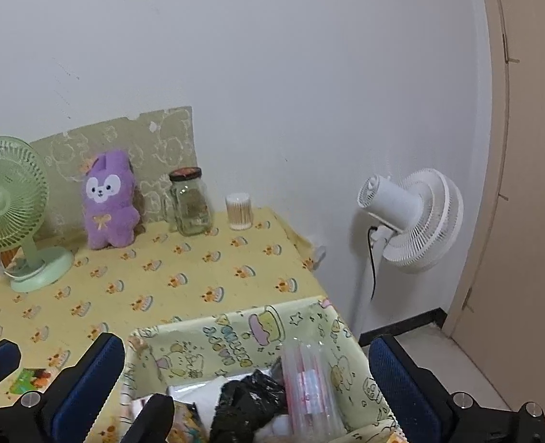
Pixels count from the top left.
**Question:** Judging by depth only, is the spot at pixel x=275, y=279 nearer to the viewer than the spot at pixel x=241, y=359?
**Answer:** no

**Question:** what is distance between the spot at pixel x=446, y=204 and the spot at pixel x=383, y=219
**Answer:** approximately 16.8 centimetres

**Question:** Does the spot at pixel x=135, y=273 lie farther from the camera than the spot at pixel x=209, y=310?
**Answer:** yes

**Question:** Can you tell me which is farther away, the spot at pixel x=383, y=219 or the spot at pixel x=446, y=204?
**Answer:** the spot at pixel x=383, y=219

**Question:** Give me the depth of the spot at pixel x=257, y=294.
**Answer:** approximately 45.0 centimetres

**Question:** Quick check: how far is the spot at pixel x=209, y=310 from the spot at pixel x=275, y=279?
**Answer:** approximately 12.5 centimetres

**Question:** Q: distance between the spot at pixel x=241, y=359 and the spot at pixel x=257, y=294?
**Answer:** approximately 17.1 centimetres

